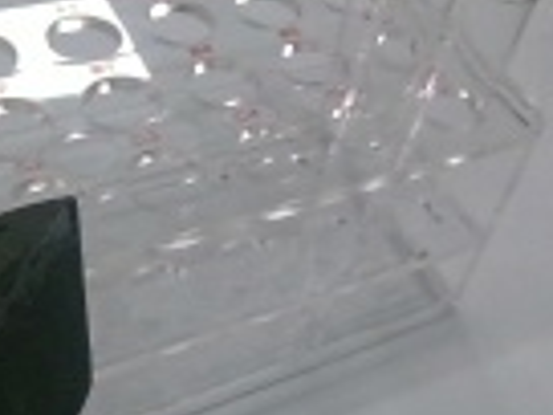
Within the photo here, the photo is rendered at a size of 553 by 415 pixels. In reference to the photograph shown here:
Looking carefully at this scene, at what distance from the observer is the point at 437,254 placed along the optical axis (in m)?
0.23

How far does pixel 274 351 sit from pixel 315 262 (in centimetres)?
3.3

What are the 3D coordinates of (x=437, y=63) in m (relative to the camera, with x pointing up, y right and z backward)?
(0.036, 0.040, -0.220)

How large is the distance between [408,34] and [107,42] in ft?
0.25

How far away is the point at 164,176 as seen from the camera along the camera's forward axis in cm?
18.1

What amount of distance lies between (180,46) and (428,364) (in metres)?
0.11

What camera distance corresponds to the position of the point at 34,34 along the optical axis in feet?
0.67

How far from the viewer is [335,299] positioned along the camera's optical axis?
236mm

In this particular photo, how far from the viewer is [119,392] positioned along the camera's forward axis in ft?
0.72

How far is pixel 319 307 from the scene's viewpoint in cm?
23.2

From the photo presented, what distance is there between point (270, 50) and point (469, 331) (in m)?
0.10

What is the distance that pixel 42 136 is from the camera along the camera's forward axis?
0.604ft

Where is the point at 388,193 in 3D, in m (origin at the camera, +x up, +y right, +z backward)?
(0.003, 0.026, -0.203)

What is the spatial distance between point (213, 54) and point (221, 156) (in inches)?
1.33

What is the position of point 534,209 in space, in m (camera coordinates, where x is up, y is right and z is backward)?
(-0.001, 0.087, -0.293)

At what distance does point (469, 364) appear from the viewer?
0.25 metres

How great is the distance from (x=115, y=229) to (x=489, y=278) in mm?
139

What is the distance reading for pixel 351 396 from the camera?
0.765ft
